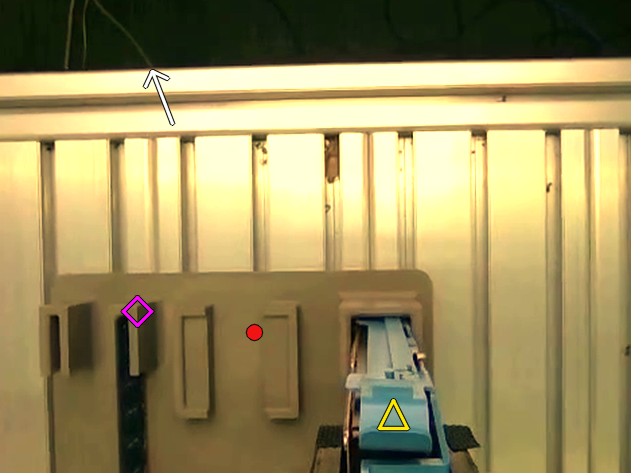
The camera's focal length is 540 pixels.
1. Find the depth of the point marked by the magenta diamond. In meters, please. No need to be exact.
Around 0.27 m
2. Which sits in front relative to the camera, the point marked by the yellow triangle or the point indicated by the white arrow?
The point marked by the yellow triangle
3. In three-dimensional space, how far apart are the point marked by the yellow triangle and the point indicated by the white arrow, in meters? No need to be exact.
Around 0.23 m
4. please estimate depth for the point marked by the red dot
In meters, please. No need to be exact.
Around 0.28 m
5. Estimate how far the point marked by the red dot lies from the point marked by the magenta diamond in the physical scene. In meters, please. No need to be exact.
Around 0.06 m
